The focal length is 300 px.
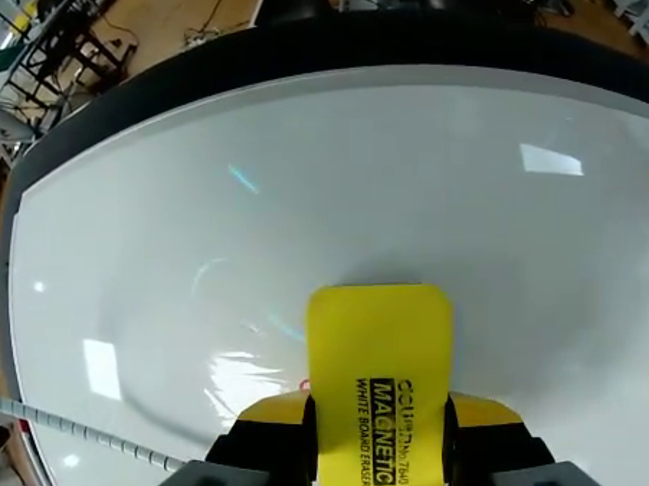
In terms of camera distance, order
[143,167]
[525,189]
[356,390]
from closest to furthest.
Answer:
1. [356,390]
2. [525,189]
3. [143,167]

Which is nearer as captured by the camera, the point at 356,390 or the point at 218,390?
the point at 356,390

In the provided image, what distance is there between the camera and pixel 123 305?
5.92 inches

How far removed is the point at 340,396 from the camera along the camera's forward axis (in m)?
0.088

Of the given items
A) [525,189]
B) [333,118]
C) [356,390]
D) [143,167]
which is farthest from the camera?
[143,167]

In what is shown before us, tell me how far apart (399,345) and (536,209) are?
0.093 metres

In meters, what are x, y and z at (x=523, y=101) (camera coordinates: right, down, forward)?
(0.102, -0.080, 0.125)

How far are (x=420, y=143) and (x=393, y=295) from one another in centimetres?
7.8

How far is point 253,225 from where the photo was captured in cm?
14.0

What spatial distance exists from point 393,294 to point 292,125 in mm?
100

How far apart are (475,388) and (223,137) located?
0.176 metres

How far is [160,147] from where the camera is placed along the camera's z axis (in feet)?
0.535

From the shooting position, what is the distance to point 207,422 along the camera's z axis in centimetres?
12.9

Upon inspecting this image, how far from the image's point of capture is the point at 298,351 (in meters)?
0.126

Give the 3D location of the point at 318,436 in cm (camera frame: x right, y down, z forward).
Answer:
(-0.5, 6.4, 8.7)

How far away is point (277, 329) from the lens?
129mm

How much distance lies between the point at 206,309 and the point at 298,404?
7.3cm

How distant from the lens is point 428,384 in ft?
0.277

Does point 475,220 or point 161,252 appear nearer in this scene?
point 475,220

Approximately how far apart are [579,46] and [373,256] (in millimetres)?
215

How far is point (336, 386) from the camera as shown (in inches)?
3.51

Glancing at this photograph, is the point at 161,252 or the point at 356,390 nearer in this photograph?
the point at 356,390

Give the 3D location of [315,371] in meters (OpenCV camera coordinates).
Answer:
(-0.004, 0.041, 0.092)
